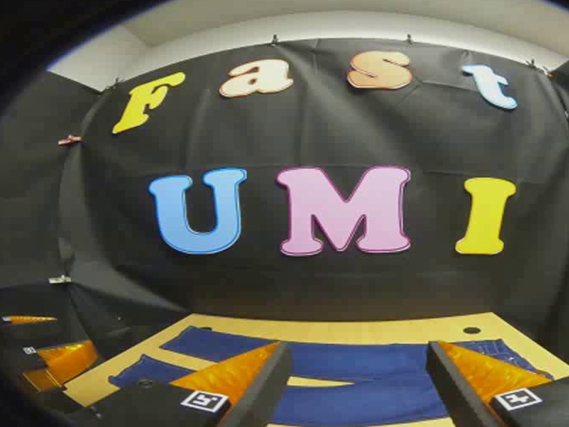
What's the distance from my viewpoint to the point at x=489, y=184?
roughly 607 millimetres
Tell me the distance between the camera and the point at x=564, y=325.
roughly 465 millimetres
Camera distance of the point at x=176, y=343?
roughly 643 millimetres
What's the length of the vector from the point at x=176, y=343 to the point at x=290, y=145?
roughly 699 millimetres
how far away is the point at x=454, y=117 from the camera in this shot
roughly 610 millimetres
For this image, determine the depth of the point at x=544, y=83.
roughly 521 millimetres
